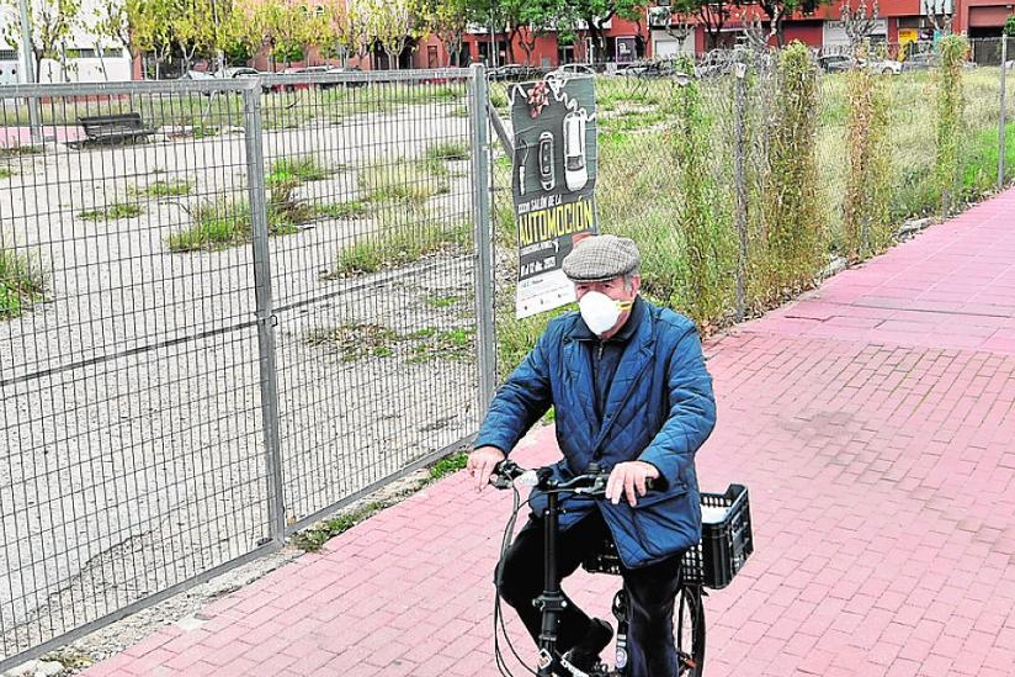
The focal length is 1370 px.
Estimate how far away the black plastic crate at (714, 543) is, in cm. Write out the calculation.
Edges: (737, 483), (710, 590)
True size ≈ 32.4 cm
Apparent size = √((737 - 710)² + (590 - 483)²) = 110 px
Distance = focal length × true size / apparent size = 1370 × 32.4 / 110 = 403.5 cm
